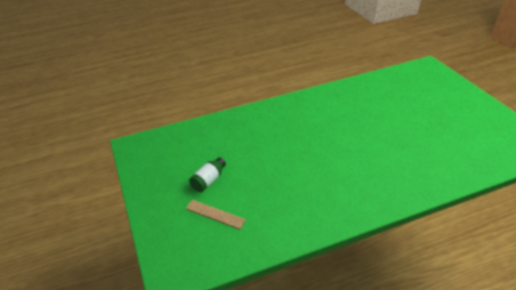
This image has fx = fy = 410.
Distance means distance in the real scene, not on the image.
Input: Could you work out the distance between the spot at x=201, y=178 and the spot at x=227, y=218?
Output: approx. 124 millimetres
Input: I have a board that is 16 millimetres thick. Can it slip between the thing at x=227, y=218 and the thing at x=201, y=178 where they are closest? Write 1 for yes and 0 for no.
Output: 1
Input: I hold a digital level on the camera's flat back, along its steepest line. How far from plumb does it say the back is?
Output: approx. 41 deg
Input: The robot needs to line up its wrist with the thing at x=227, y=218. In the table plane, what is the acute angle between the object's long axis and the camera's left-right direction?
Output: approx. 25 deg
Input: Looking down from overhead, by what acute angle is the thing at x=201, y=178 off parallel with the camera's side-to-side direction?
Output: approx. 55 deg
